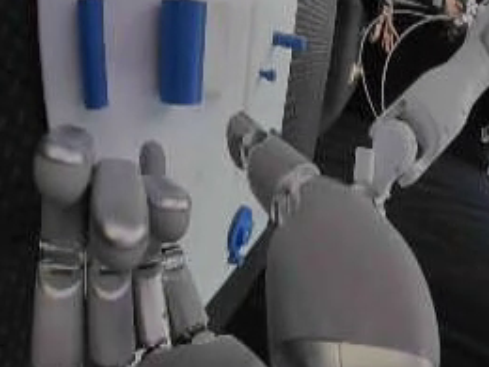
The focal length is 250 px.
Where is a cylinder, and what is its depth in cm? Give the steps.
Location: (185, 49)
Opposite edges: (158, 49), (204, 49)
Span in pixels = 204 − 158 = 46 px
Actual span ≈ 3.1 cm
Distance from the camera = focal length × actual span ÷ span in pixels = 250 × 3.1 ÷ 46 = 16.8 cm
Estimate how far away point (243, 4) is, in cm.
24.0
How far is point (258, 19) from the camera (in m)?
0.266
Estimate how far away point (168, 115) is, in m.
0.200
